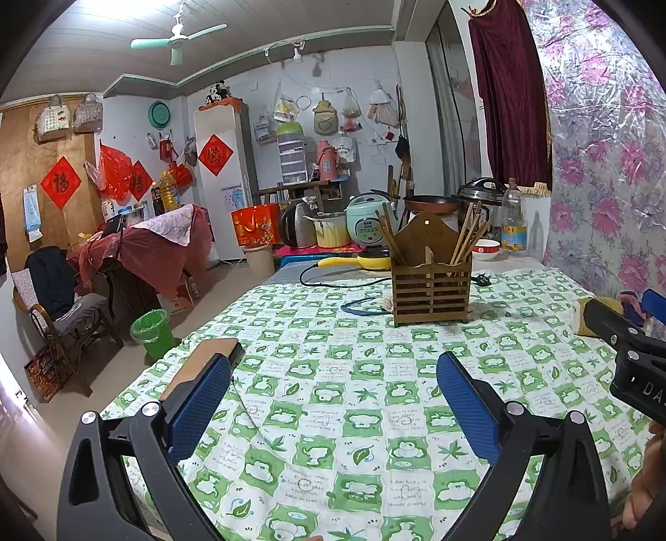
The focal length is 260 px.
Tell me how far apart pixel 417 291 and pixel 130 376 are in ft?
5.183

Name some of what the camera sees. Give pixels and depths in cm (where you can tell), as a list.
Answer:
- slatted wooden utensil holder (431,287): 42.2 cm
- green-and-white checked tablecloth (341,391): 30.9 cm
- flat brown-topped slab (204,358)

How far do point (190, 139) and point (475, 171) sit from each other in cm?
310.1

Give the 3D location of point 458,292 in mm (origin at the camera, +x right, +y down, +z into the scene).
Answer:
(221, 16, 420)

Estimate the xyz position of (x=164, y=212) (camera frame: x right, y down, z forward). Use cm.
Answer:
(-124.1, -51.7, 152.1)

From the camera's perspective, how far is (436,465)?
0.184 meters

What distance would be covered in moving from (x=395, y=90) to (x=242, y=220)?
1.914 m

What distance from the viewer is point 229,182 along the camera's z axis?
2.277m

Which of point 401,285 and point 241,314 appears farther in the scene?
point 241,314

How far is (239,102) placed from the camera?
1.986 metres

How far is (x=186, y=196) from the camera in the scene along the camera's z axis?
261.0cm

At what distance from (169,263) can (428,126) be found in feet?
7.893

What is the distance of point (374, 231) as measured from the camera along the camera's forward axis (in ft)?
3.288

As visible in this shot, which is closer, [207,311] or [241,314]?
[241,314]

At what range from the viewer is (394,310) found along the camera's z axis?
0.449 metres

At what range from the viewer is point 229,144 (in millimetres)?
2098

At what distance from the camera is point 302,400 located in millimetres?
299

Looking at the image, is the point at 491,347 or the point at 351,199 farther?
the point at 351,199
